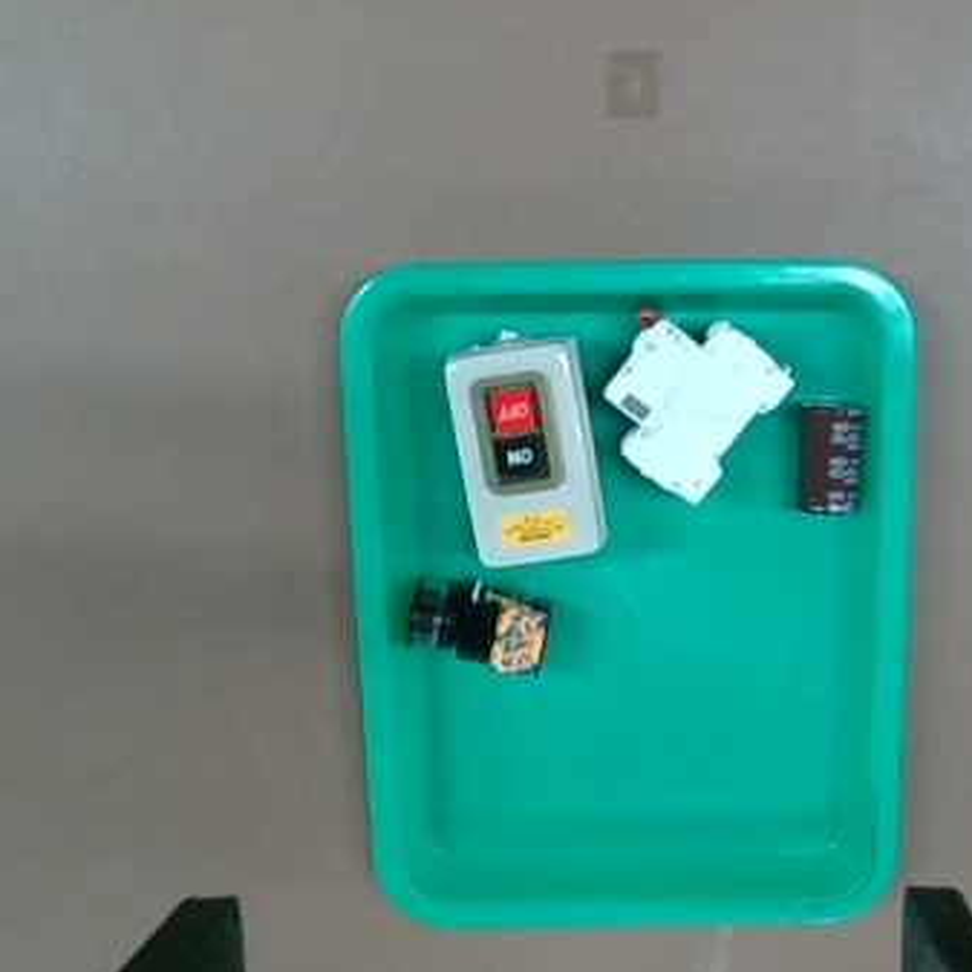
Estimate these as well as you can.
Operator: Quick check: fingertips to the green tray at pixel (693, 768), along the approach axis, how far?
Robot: 40.8cm
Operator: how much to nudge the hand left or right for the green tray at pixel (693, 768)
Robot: right 3.3cm
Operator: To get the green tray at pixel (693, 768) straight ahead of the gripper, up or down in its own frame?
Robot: down
